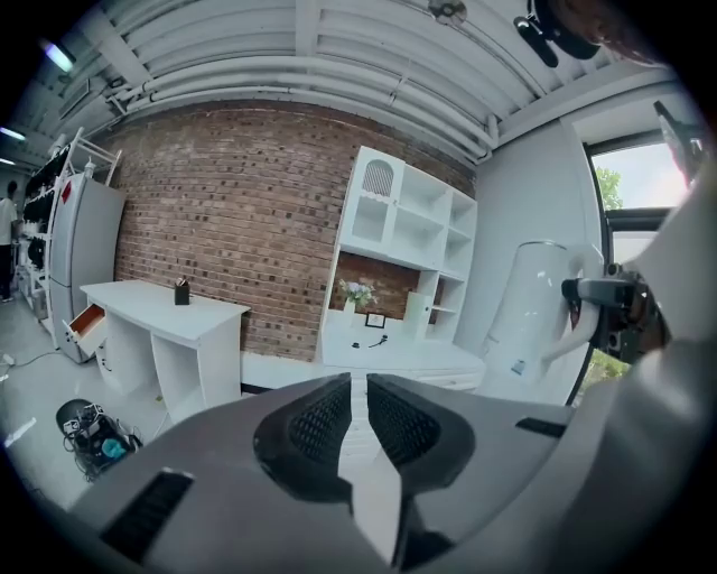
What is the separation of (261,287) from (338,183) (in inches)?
37.24

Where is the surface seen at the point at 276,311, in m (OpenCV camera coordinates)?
(-0.587, 0.156, 1.149)

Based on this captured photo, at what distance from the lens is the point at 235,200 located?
97.6cm

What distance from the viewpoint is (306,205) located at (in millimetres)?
1101

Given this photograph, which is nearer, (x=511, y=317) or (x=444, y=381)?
(x=444, y=381)

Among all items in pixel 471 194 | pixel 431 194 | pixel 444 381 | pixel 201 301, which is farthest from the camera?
pixel 471 194

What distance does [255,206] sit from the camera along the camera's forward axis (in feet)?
3.346

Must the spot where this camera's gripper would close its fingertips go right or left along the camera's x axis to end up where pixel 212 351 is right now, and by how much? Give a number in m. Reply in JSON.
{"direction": "left", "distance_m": 0.705}

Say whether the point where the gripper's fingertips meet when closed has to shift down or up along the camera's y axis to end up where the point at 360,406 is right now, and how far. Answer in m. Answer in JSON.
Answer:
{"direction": "down", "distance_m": 0.474}

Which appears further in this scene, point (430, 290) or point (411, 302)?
point (411, 302)

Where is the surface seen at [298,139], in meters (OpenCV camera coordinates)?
(-0.453, -1.159, 1.011)

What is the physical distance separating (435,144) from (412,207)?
0.831 metres

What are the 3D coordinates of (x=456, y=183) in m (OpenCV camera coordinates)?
(0.972, -1.043, 1.356)

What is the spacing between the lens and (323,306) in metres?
1.123

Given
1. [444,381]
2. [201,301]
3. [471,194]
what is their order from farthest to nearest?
[471,194]
[201,301]
[444,381]

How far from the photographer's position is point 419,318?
1060 millimetres

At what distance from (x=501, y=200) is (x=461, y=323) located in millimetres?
1164

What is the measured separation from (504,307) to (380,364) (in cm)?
107.7

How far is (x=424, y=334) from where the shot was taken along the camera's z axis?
1.073m

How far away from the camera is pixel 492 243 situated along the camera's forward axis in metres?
1.182

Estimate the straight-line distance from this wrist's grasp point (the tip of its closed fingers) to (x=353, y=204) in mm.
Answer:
920

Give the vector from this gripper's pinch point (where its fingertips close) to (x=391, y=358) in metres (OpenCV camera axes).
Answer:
(0.150, 0.264, 0.630)

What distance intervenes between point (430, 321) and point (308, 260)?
43.94 inches

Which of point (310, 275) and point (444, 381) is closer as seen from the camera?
point (444, 381)

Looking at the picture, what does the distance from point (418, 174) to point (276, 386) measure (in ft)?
6.201

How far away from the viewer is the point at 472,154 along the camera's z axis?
3.877 feet

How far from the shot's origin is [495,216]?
1164mm
